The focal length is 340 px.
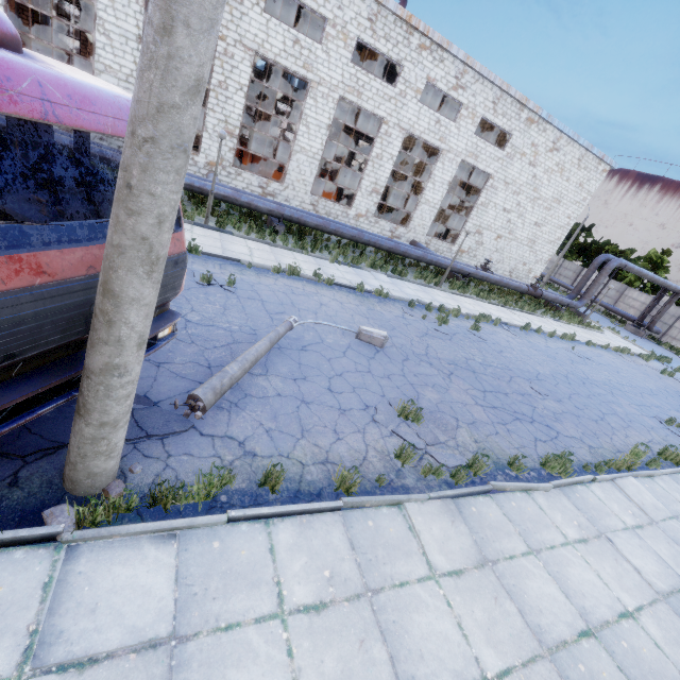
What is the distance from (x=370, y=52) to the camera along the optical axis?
23562mm

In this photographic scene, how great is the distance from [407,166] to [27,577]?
1491 inches

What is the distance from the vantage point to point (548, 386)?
1184 centimetres

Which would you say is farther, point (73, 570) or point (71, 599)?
point (73, 570)

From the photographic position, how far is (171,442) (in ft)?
15.0

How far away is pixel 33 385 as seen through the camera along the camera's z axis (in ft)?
9.77

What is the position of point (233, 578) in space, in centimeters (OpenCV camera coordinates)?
(-109, 244, 348)

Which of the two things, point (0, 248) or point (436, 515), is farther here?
point (436, 515)

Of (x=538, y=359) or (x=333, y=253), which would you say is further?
(x=333, y=253)

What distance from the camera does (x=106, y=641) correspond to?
2.74 metres

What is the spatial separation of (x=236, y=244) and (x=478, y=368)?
9707mm

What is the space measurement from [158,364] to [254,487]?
2.80 metres

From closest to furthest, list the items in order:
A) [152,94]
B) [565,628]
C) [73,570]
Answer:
[152,94]
[73,570]
[565,628]

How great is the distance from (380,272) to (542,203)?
17.8 m

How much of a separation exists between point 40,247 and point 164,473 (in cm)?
282

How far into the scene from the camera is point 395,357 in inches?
370

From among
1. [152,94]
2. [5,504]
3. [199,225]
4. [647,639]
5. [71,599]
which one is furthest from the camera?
[199,225]

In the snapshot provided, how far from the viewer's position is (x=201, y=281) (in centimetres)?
900

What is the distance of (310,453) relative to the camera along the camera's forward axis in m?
5.31

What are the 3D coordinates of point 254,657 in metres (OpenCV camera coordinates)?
(-0.76, 2.82, 3.03)

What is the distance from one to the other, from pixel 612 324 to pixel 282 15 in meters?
39.5

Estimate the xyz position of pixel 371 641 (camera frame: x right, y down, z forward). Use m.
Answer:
(0.32, 3.05, 3.45)

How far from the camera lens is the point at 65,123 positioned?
274cm
